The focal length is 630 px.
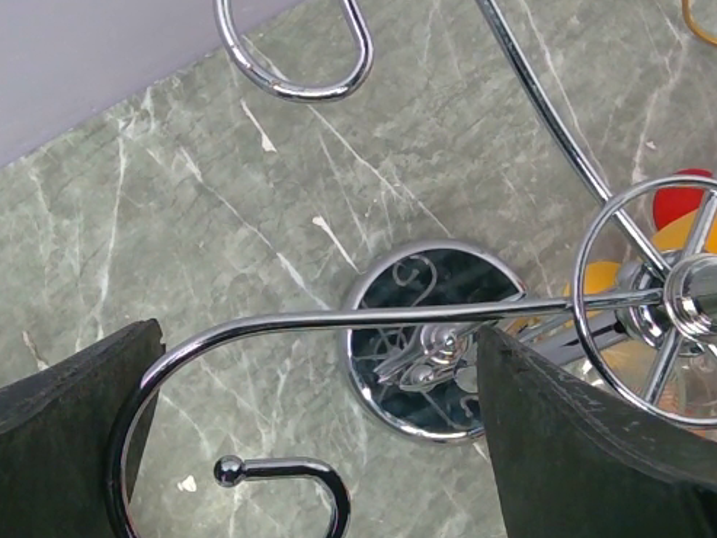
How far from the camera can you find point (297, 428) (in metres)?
0.440

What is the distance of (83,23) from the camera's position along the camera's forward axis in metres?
0.394

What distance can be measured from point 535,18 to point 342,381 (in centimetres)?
34.0

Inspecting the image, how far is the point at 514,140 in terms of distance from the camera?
19.68 inches

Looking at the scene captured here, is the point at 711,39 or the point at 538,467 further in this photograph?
the point at 711,39

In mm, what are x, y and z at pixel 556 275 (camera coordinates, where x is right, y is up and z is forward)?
(150, -5, 481)

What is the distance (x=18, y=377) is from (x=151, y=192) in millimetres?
160

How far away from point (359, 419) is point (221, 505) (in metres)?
0.110

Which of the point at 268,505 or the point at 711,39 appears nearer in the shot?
the point at 268,505

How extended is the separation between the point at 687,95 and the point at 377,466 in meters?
0.392

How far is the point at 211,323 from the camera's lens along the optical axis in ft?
1.473

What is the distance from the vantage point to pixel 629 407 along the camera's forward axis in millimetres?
95

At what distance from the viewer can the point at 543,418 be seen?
101mm

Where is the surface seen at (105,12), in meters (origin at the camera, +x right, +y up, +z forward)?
(-0.163, 0.166, 0.397)

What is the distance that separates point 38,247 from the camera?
44.8 cm

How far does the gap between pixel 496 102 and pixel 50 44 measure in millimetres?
328

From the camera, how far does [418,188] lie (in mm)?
485

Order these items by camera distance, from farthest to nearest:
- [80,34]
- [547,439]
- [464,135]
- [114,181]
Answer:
[464,135], [114,181], [80,34], [547,439]

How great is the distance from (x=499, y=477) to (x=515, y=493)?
12 millimetres

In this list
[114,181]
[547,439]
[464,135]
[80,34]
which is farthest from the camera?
[464,135]

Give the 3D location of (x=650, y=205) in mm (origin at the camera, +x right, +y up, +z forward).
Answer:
(232, 50, 501)

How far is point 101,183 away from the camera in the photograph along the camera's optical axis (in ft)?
1.515

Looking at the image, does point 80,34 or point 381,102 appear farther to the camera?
point 381,102
